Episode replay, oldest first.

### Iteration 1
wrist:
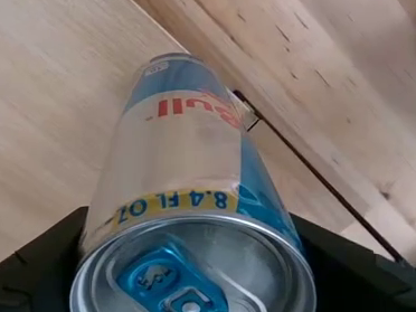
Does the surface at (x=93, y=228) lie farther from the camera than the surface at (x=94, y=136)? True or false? false
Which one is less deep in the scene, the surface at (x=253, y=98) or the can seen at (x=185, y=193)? the can seen at (x=185, y=193)
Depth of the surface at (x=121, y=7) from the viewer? about 18.3 cm
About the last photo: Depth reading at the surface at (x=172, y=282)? about 6.9 cm
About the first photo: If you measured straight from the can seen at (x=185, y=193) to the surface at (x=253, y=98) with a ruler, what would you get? about 20.4 cm

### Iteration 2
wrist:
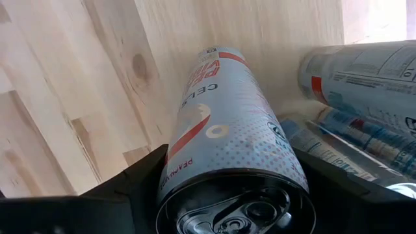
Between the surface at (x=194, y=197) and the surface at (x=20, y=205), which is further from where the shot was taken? the surface at (x=194, y=197)
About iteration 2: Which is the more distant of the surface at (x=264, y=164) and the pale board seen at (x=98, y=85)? the pale board seen at (x=98, y=85)
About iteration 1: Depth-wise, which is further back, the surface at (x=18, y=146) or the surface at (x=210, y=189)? the surface at (x=18, y=146)

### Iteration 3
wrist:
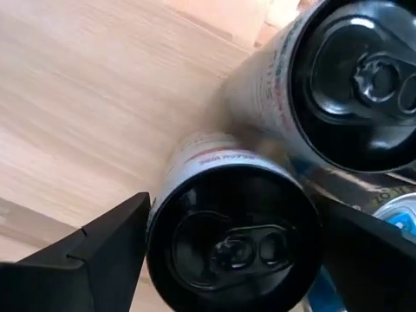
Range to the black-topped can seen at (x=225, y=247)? about 8.6 cm

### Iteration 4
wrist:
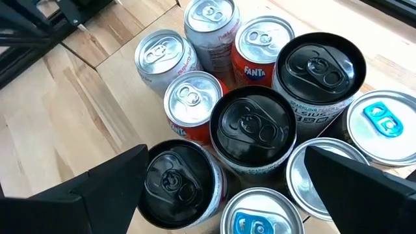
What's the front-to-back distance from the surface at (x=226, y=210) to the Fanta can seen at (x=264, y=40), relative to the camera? about 5.2 cm
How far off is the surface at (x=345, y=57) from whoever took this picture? about 13.6 cm
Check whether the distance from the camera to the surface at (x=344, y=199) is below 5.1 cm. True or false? false
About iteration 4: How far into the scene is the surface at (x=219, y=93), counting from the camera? about 18.5 cm
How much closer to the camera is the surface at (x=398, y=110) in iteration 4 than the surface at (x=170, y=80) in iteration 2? 7.9 cm
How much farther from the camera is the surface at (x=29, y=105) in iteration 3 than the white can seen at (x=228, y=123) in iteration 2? 14.4 cm
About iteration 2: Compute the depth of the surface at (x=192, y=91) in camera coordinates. about 11.6 cm
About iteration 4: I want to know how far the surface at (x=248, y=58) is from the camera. about 19.1 cm
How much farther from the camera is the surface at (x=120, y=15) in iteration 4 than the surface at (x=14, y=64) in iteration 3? 27.8 cm
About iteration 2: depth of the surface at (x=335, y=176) about 7.1 cm
